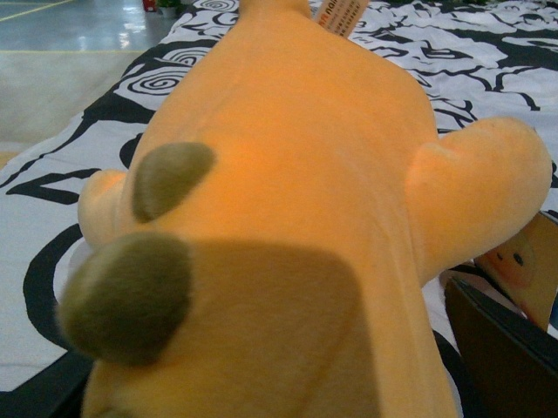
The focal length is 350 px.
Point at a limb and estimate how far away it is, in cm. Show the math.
Pixel: (488, 183)
Endpoints: (446, 136), (498, 244)
Apparent size = √((498 − 446)² + (244 − 136)²) = 120 px
Actual size ≈ 4.1 cm
Depth = focal length × actual size / apparent size = 350 × 4.1 / 120 = 12.0 cm
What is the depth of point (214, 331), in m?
0.060
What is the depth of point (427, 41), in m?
0.685
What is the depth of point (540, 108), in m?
0.415
